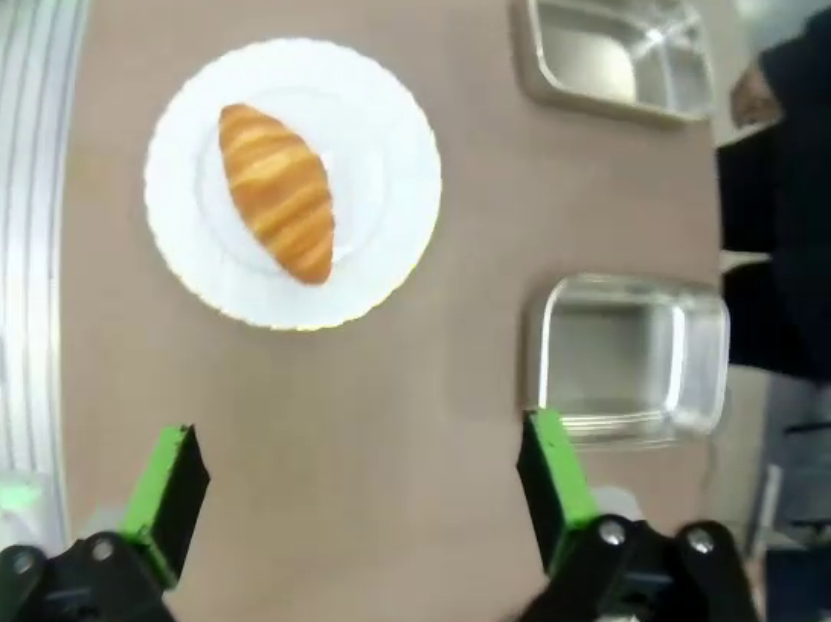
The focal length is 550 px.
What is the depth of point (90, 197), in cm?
39.8
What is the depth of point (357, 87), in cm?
40.0
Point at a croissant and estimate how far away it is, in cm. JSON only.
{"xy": [278, 191], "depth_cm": 36.2}
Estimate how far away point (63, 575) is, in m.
0.085
